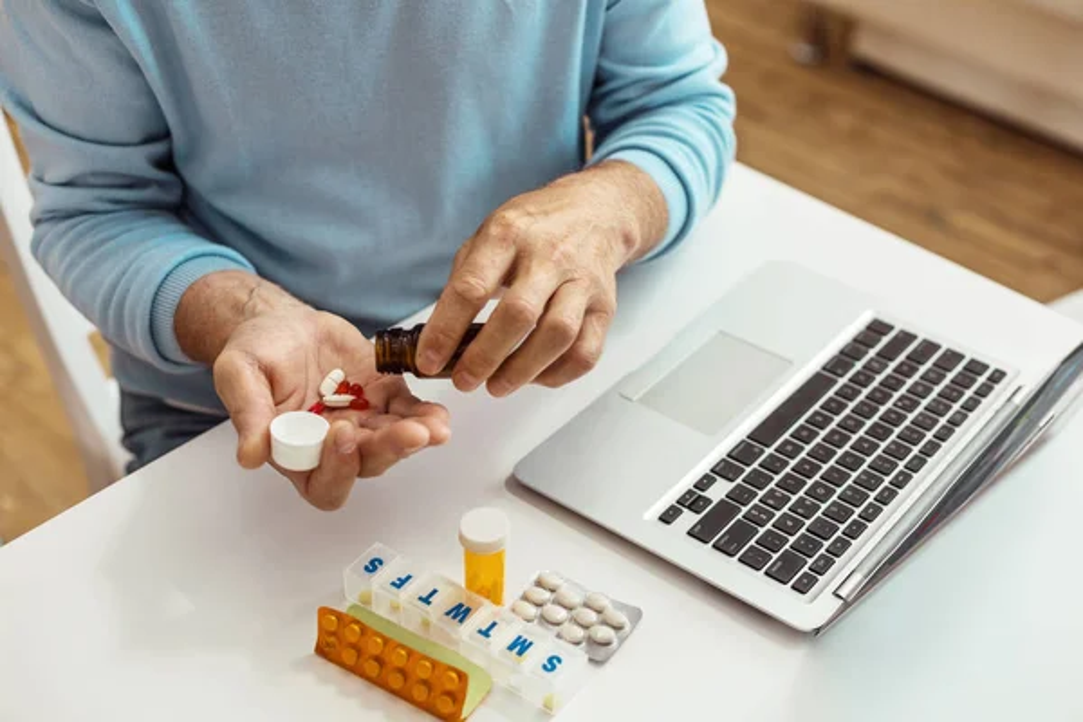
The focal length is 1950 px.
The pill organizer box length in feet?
0.5 ft
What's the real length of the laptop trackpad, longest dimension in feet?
0.3 ft
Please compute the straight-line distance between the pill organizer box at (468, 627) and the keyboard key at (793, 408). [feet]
1.0 ft
